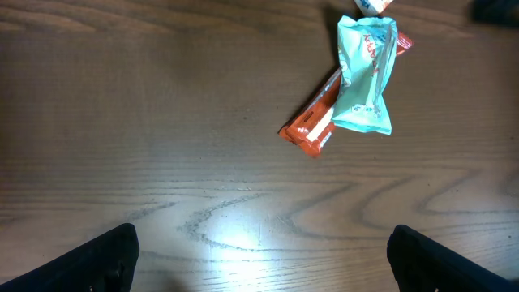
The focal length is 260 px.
Question: How far off is the teal packet near <368, 36> from whoever took this picture in cm? Just the number.
Answer: 26.4

Question: To get the tool pointing straight at the teal packet near <368, 36>, which way do I go and by how much in cm?
Answer: 10.8 right, 5.6 up

